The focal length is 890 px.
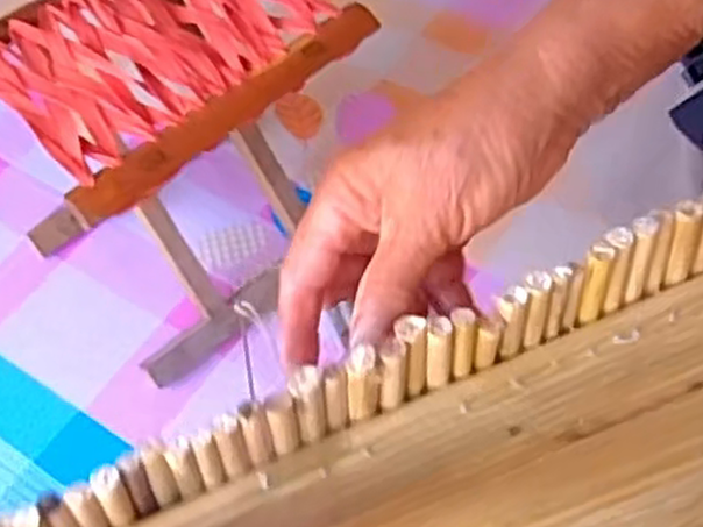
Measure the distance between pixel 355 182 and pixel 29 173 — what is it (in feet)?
2.39

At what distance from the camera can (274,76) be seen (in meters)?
0.67

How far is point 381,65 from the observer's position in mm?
1026

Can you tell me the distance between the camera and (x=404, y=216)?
0.31 m

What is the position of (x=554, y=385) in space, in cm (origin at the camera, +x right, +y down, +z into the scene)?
(7.1, 4.3, 32.4)

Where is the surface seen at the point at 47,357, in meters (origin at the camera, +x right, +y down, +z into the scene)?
(-0.284, 0.087, 0.813)

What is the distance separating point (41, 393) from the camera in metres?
0.79

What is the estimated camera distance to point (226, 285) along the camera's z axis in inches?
34.09

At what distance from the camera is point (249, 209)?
2.980ft

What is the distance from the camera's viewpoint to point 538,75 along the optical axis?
0.988ft

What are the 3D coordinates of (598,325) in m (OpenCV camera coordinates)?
(0.085, 0.021, 0.318)

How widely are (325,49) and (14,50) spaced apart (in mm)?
248

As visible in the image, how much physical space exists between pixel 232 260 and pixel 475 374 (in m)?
0.58

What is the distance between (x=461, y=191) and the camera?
0.30m

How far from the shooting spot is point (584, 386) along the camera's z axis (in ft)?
1.10
